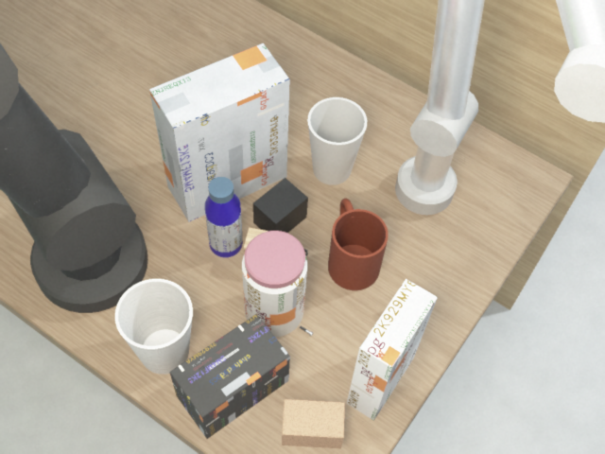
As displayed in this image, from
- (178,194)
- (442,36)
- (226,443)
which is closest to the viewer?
(442,36)

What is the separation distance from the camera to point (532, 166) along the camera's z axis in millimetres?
1194

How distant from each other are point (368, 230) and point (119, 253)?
0.316 m

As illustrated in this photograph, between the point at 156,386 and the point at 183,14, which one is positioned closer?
the point at 156,386

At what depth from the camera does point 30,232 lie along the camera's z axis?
928 millimetres

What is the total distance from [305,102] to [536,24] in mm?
357

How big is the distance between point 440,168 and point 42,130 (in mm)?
508

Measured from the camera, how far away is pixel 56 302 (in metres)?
1.043

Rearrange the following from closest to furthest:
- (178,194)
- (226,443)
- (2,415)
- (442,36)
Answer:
1. (442,36)
2. (226,443)
3. (178,194)
4. (2,415)

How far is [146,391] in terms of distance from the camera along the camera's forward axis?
1.007 m

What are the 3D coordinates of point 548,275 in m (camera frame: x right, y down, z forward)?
(0.556, 0.110, 1.895)

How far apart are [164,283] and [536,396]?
1.059 meters

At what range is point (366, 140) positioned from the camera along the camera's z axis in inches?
47.55

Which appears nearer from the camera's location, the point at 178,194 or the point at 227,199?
the point at 227,199

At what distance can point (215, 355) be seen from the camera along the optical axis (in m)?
0.946

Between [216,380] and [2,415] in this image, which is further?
[2,415]

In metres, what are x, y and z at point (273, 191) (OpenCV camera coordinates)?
(-0.038, -0.046, 1.098)

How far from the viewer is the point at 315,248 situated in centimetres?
111.4

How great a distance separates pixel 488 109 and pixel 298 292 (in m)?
0.627

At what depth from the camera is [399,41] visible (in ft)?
4.716

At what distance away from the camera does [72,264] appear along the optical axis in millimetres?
951

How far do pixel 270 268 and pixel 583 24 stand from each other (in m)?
0.428

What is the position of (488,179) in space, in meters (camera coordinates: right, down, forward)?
(0.261, -0.067, 1.180)
